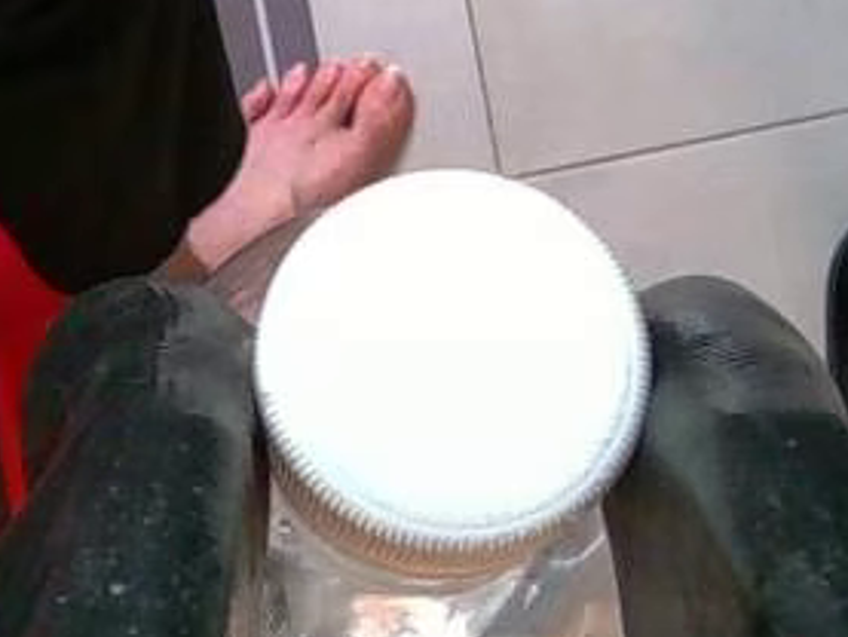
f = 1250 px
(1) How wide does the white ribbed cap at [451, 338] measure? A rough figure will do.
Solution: Roughly 3 centimeters.
